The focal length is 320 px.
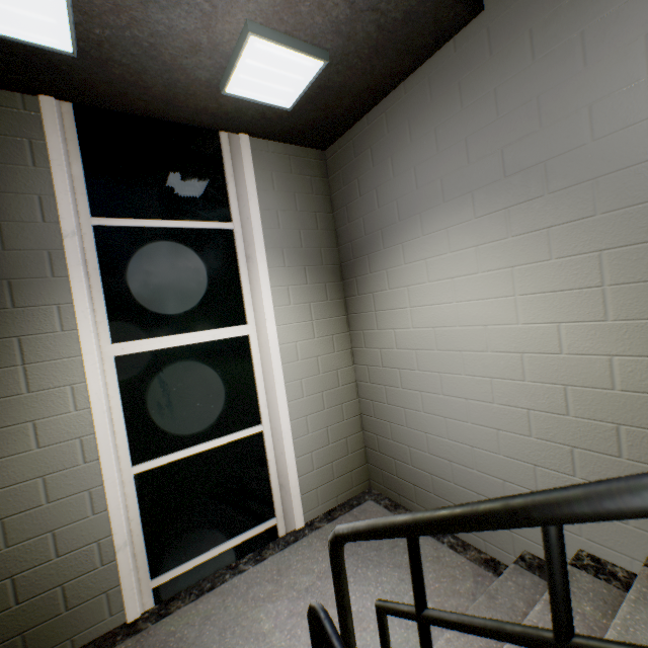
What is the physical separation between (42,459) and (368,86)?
3194mm

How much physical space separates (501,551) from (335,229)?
9.33 feet

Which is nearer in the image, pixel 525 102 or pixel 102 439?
pixel 525 102

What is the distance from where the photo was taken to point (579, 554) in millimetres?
1729

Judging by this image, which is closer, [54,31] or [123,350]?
[54,31]

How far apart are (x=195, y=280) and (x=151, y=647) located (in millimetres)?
2359

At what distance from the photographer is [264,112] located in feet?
7.97

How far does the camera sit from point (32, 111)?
196 cm

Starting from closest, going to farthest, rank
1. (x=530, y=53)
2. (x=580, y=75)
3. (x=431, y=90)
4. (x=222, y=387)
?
(x=580, y=75) → (x=530, y=53) → (x=431, y=90) → (x=222, y=387)

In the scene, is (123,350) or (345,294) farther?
(345,294)

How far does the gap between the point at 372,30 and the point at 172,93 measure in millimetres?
1293

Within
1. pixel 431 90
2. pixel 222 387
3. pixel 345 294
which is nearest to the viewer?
pixel 431 90

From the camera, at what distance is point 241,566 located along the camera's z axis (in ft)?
8.02

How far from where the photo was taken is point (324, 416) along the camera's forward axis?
300 centimetres

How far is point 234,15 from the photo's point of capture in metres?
1.63

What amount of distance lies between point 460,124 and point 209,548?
3.54 meters

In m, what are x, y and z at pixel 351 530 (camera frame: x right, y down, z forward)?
(0.08, 0.59, 0.92)

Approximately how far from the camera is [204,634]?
194cm

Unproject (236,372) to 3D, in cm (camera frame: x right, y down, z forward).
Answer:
(-75, 41, 276)

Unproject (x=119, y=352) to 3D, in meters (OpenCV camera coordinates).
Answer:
(-1.44, 0.20, 2.29)

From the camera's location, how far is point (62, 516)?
195 centimetres

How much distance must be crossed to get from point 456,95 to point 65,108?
8.38 feet

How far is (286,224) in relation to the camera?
2869 mm
